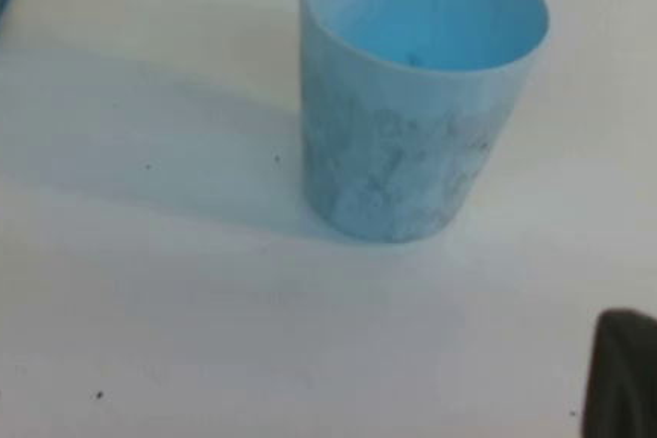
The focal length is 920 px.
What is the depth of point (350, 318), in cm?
30.5
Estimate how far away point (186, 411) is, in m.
0.27
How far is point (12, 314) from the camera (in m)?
0.29
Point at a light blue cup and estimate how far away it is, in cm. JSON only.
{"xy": [425, 29], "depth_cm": 33.8}
